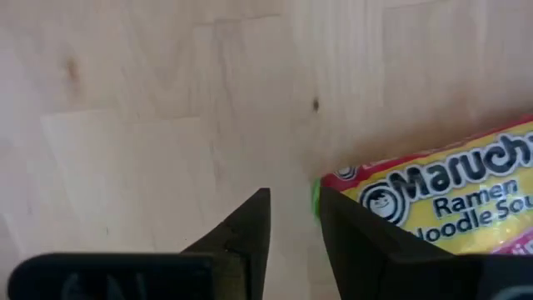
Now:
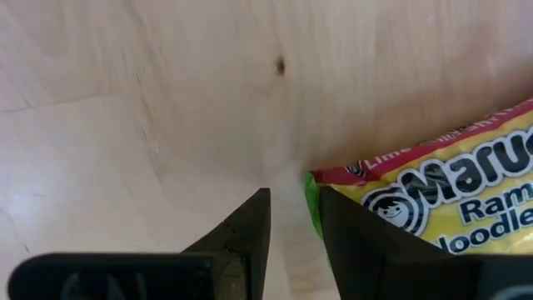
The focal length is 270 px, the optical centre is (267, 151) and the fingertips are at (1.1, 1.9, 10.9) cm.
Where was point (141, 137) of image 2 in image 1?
[210, 148]
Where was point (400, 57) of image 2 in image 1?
[401, 101]
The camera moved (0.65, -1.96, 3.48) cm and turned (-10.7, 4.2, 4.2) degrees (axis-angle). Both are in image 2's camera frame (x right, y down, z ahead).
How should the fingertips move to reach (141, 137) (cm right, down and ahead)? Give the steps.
Same point in image 1: (210, 148)
Lens distortion: small
Corrected for the turn = (210, 148) rotated by (10.7, -4.2, -4.2) degrees = (186, 101)
Disparity in x = 186 - 141 = 45 px
Pixels from centre = 186 - 267 = -81 px
Depth = (focal length × move right - pixels from centre × move ahead) / disparity = (270 × 0.65 - (-81) × 3.48) / 45 = (175.5 - (-281.88)) / 45 = 457.38 / 45 = 10.2 cm
Right of the camera = (x - centre x) × depth / focal length = (141 - 267) × 10.2 / 270 = -4.8 cm
Down from the camera = (y - centre y) × depth / focal length = (137 - 151) × 10.2 / 270 = -0.5 cm
Offset = (right, down, depth) - fingertips = (-4.8, -0.5, 10.2) - (1.1, 1.9, 10.9) = (-5.9, -2.4, -0.7) cm
Between the fingers? no
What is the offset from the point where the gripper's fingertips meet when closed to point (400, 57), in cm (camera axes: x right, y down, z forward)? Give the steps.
Same point in image 1: (401, 101)
Lens distortion: small
Corrected for the turn = (401, 101) rotated by (10.7, -4.2, -4.2) degrees = (378, 40)
Disparity in x = 378 - 400 = -22 px
Pixels from centre = 378 - 267 = 111 px
Depth = (focal length × move right - pixels from centre × move ahead) / disparity = (270 × 0.65 - 111 × 3.48) / (-22) = (175.5 - 386.28) / (-22) = -210.78 / (-22) = 9.6 cm
Right of the camera = (x - centre x) × depth / focal length = (400 - 267) × 9.6 / 270 = 4.7 cm
Down from the camera = (y - centre y) × depth / focal length = (57 - 151) × 9.6 / 270 = -3.3 cm
Offset = (right, down, depth) - fingertips = (4.7, -3.3, 9.6) - (1.1, 1.9, 10.9) = (3.6, -5.2, -1.3) cm
Between the fingers? no
